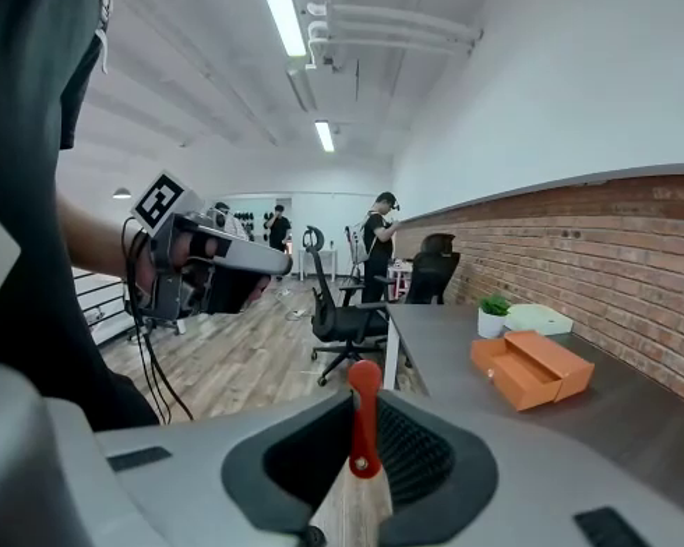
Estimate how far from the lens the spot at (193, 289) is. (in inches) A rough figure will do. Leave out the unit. 8
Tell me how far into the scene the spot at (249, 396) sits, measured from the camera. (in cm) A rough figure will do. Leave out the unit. 132
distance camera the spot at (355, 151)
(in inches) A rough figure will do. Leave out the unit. 182
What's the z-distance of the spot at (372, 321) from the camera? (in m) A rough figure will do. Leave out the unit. 1.52
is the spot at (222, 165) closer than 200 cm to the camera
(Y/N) N
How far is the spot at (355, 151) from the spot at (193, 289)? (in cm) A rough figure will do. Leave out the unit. 531
